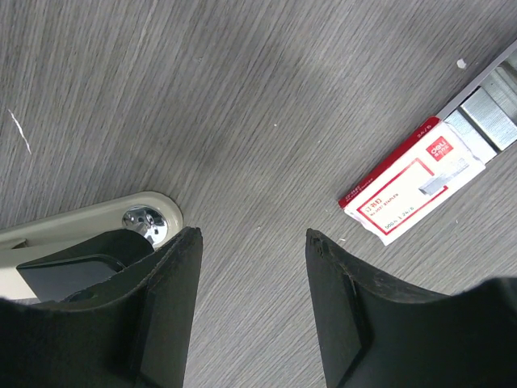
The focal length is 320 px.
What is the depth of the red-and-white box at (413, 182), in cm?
16.5
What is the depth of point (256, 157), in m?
0.181
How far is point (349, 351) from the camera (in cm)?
8.1
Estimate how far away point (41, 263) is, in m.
0.156
